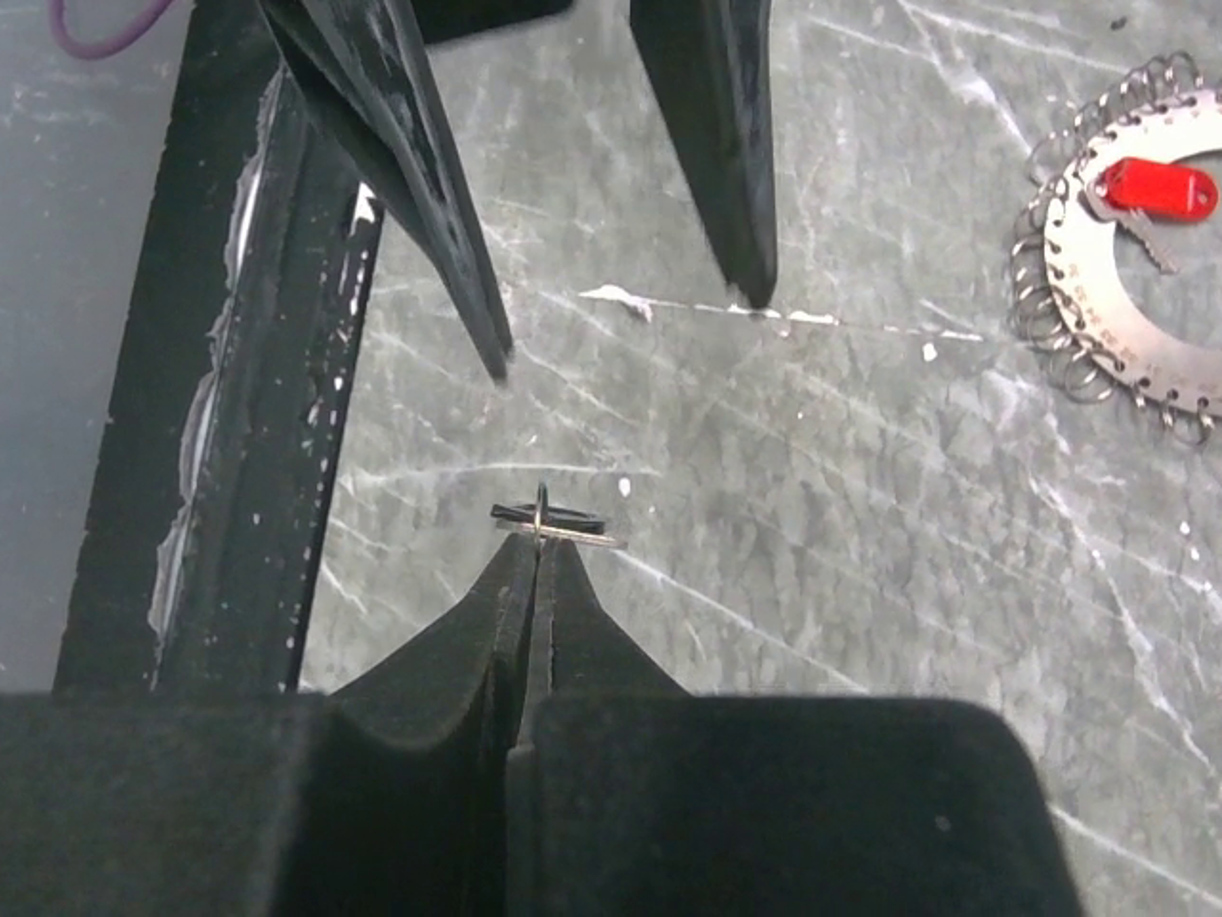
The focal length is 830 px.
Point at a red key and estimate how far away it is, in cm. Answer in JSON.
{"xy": [1165, 190], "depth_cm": 34.1}
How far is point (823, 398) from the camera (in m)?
0.359
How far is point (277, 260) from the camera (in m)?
0.400
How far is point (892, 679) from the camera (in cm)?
34.1
